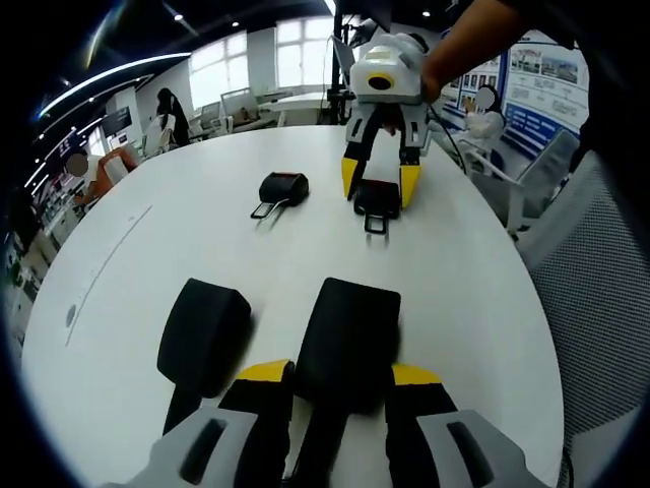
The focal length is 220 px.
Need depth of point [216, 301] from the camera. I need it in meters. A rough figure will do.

Somewhere near 0.12 meters.

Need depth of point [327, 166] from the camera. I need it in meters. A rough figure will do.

Somewhere near 0.32 meters.

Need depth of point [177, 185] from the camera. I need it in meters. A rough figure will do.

Somewhere near 0.33 meters.

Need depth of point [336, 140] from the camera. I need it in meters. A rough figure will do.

Somewhere near 0.44 meters.

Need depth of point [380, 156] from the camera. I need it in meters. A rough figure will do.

Somewhere near 0.36 meters.

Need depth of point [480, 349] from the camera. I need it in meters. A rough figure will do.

Somewhere near 0.12 meters.

